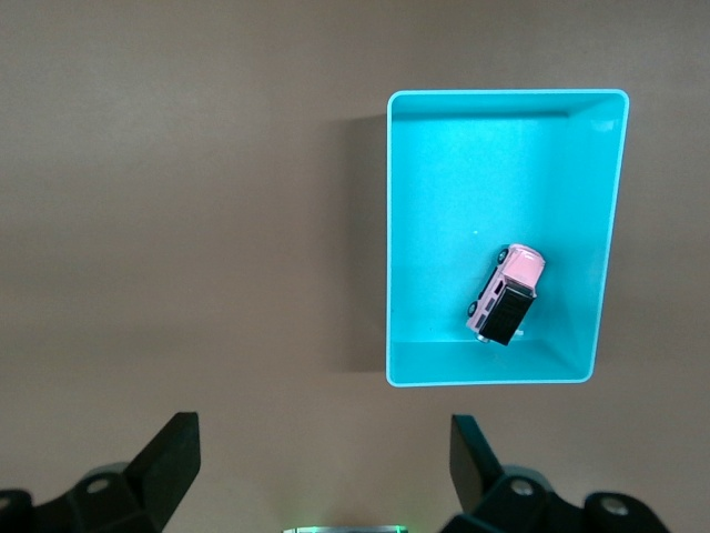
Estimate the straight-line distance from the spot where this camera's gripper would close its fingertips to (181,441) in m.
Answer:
0.054

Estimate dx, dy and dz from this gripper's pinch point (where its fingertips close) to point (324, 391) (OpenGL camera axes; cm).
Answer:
(-3.6, -11.4, -44.3)

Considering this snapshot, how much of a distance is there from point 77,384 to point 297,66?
52.4 cm

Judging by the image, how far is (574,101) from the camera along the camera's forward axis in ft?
1.491

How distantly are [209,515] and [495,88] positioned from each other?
2.398 feet

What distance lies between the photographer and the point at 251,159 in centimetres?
52.5

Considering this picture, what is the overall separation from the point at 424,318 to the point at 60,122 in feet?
1.685

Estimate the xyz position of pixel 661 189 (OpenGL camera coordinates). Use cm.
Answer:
(38.8, 10.1, -54.3)

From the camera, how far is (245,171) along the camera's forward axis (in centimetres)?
52.8

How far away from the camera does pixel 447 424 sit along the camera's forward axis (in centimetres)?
62.5

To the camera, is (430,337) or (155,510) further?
(430,337)

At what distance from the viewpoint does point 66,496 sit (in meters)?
0.102

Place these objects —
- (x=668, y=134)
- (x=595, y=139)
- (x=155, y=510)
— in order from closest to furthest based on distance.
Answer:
(x=155, y=510) → (x=595, y=139) → (x=668, y=134)

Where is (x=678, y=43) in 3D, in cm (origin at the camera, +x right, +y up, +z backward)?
(37.6, 26.3, -50.0)

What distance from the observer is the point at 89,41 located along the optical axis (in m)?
0.488

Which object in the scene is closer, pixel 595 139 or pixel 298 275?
pixel 595 139

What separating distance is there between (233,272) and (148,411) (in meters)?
0.247

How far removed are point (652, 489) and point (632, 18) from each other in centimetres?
66.7

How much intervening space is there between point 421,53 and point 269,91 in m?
0.183

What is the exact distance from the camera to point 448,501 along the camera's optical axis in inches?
25.95

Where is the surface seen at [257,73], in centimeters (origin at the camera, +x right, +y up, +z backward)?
(-11.7, 22.8, -50.0)

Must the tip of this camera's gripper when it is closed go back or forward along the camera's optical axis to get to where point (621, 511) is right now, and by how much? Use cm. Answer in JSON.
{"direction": "back", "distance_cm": 7.1}

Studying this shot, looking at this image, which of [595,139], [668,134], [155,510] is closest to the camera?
[155,510]

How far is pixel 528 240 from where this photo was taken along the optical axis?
0.559 metres

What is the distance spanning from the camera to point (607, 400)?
0.619 m

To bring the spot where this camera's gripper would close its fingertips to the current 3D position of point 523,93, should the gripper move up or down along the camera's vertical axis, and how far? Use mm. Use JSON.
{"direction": "up", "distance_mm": 231}

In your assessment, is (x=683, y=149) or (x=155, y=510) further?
(x=683, y=149)
